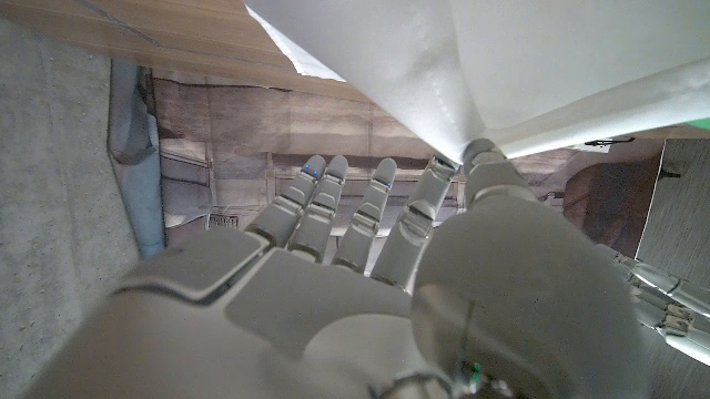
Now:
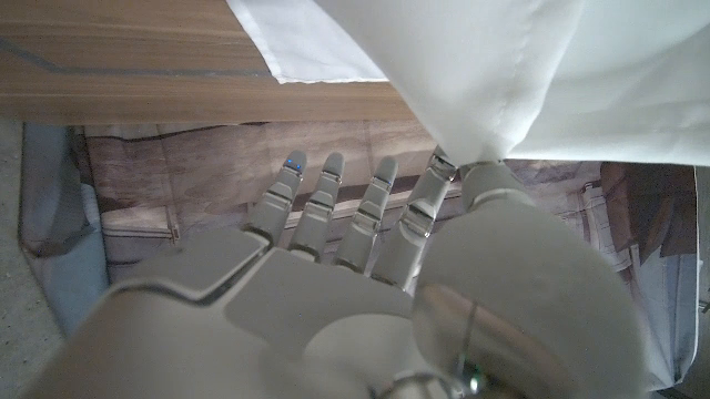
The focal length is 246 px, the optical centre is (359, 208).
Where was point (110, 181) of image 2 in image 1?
[168, 115]
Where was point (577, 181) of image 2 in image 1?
[541, 189]
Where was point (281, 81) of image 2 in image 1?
[303, 74]
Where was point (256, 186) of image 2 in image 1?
[277, 141]
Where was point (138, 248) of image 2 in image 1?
[183, 171]
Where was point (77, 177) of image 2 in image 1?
[144, 109]
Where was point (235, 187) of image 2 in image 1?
[260, 138]
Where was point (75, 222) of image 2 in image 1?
[142, 142]
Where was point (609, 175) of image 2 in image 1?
[574, 191]
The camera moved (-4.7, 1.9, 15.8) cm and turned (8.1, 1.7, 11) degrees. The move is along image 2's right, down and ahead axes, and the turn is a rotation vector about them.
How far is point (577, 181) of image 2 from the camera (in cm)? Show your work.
Same point in image 1: (541, 189)
Lens distortion: small
With the camera's turn undone = (541, 189) rotated by (-8.1, -1.7, -11) degrees = (525, 191)
Parallax in x = 525 − 577 = -52 px
Pixels from centre = 525 − 359 = 166 px
Depth = (focal length × move right − pixels from centre × move ahead) ÷ parallax = (246 × (-4.7) − 166 × 15.8) ÷ (-52) = (-1156.2 − 2622.8) ÷ (-52) = -3779 ÷ (-52) = 72.7 cm
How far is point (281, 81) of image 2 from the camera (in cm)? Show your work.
Same point in image 1: (303, 74)
Lens distortion: small, but non-square pixels can throw off triangulation
Estimated depth ≈ 35.1 cm
